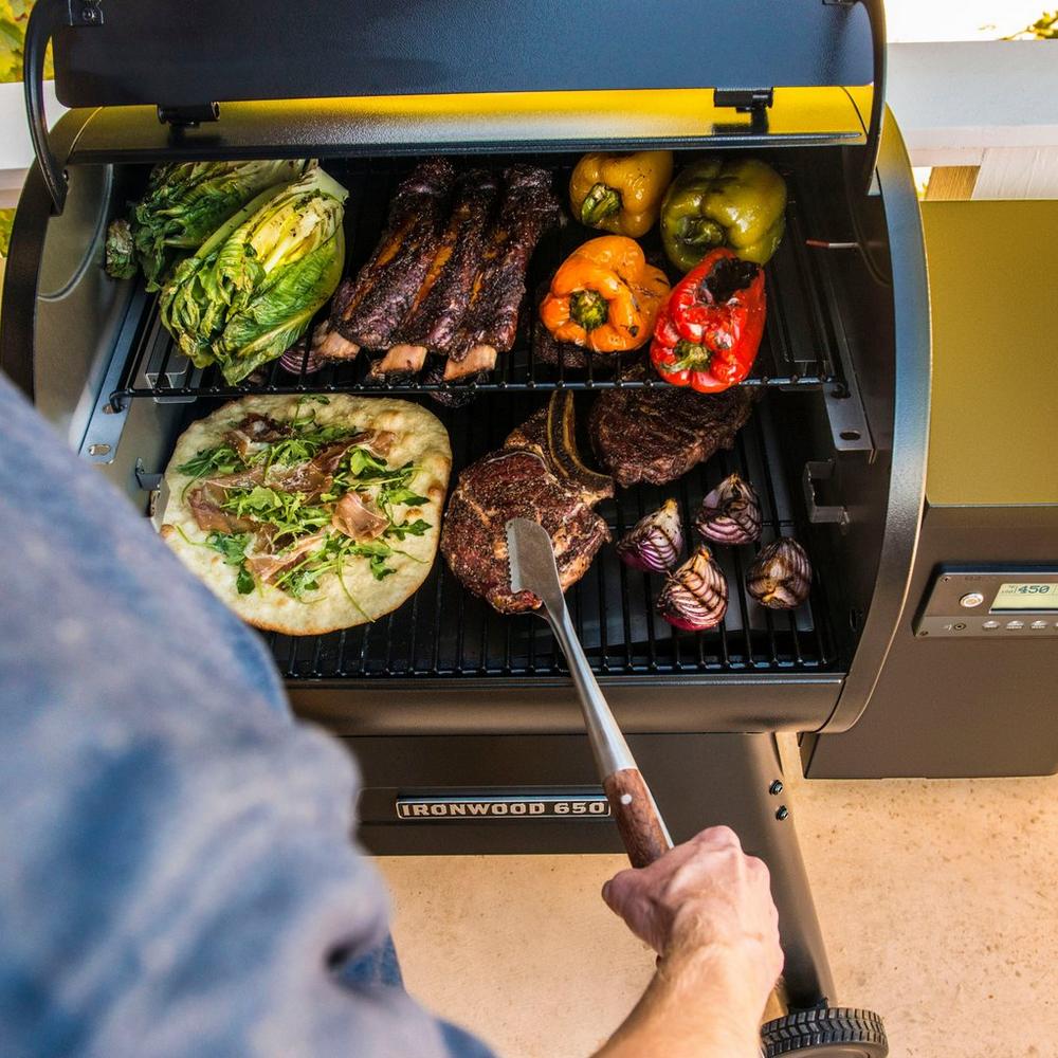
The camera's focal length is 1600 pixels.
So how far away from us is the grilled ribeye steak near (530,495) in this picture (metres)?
1.401 metres
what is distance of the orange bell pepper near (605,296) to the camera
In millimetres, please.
1377 millimetres
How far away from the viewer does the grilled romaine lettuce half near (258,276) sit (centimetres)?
138.2 centimetres
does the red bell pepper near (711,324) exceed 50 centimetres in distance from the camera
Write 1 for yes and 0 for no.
1
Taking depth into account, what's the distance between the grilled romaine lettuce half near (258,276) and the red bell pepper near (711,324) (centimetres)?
39.1 centimetres
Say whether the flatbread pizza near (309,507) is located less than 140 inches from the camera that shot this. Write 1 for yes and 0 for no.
1
